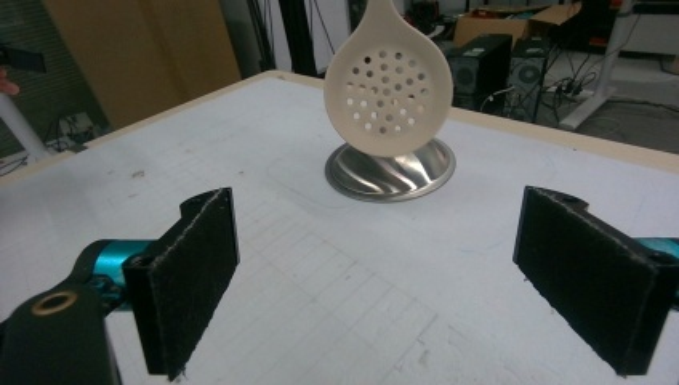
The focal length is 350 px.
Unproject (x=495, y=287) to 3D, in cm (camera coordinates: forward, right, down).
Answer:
(24.3, 11.0, 6.6)

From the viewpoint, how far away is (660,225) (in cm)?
26.1

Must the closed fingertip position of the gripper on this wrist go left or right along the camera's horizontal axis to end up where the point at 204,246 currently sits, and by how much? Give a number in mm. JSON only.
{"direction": "left", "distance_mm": 39}

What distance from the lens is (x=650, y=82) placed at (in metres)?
1.75

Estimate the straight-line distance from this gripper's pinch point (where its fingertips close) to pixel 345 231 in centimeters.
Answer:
20.3

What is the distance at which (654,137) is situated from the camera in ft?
4.56

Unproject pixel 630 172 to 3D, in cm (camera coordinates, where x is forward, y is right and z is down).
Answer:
(31.6, 26.7, -1.9)

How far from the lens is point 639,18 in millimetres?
1401

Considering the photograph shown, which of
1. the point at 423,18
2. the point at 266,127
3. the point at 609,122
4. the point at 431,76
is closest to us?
the point at 431,76

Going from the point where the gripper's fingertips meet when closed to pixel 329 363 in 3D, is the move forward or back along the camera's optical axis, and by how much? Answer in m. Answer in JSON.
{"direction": "forward", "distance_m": 0.108}

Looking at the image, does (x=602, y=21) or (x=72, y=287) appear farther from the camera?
(x=602, y=21)

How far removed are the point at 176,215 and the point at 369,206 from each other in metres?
0.21

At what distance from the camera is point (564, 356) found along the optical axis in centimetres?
19.8

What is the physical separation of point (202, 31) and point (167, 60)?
0.24m

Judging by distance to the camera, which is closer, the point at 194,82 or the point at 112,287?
the point at 112,287

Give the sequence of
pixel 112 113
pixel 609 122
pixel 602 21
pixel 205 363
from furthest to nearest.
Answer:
pixel 602 21, pixel 112 113, pixel 609 122, pixel 205 363

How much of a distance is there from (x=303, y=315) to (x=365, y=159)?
19.6 cm

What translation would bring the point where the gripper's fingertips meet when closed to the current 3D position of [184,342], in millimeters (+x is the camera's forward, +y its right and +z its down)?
(-42, -40, 22)

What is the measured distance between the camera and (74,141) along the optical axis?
6.330ft

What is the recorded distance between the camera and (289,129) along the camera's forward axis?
0.51m

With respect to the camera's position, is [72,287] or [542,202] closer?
[72,287]

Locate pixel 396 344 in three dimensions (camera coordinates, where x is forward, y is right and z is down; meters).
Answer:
(0.224, 0.037, 0.097)

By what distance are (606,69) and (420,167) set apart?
5.654ft

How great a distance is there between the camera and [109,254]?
0.234 ft

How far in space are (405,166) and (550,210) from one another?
282 mm

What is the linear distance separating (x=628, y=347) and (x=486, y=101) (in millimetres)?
1761

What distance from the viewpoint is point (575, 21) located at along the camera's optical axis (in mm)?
2206
